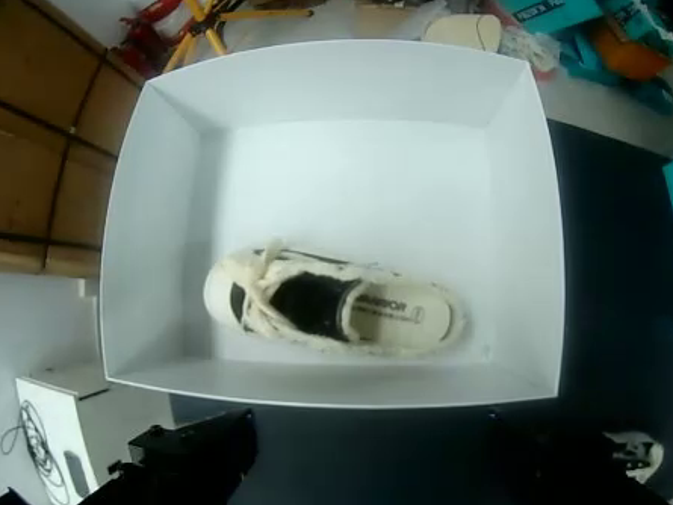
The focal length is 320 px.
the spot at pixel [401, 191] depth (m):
0.353
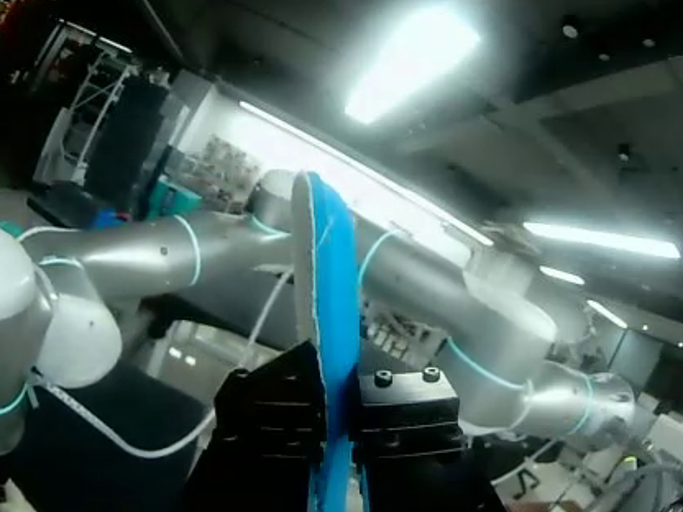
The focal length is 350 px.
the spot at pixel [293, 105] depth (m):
5.505
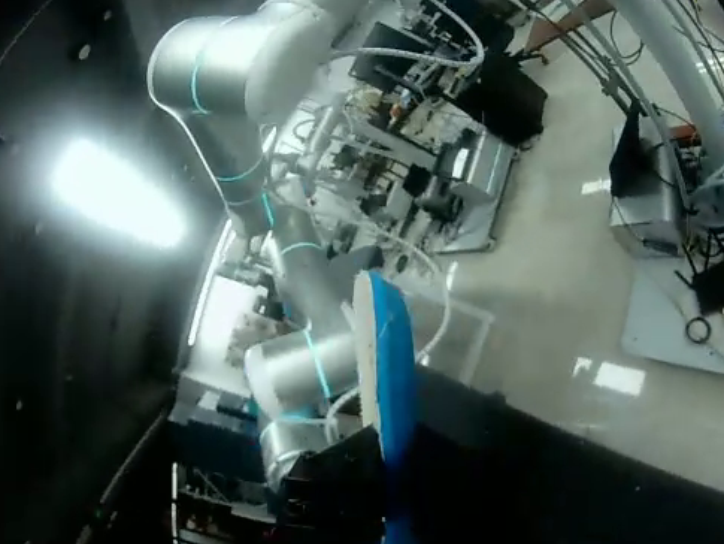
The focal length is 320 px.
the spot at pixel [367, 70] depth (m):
1.784
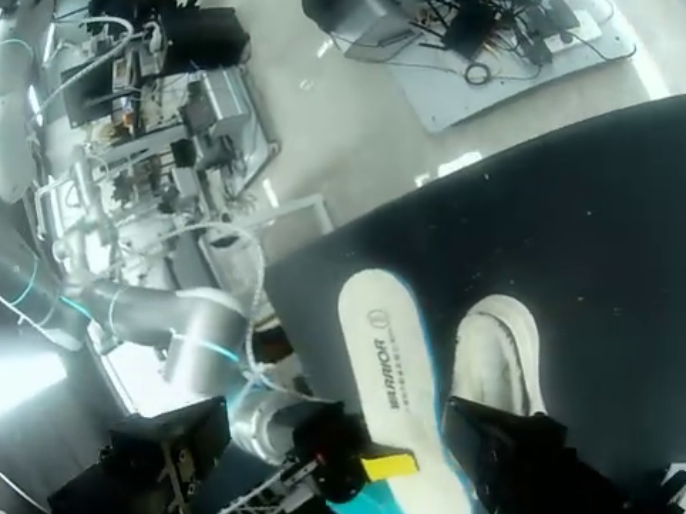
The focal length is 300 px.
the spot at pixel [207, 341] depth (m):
0.339
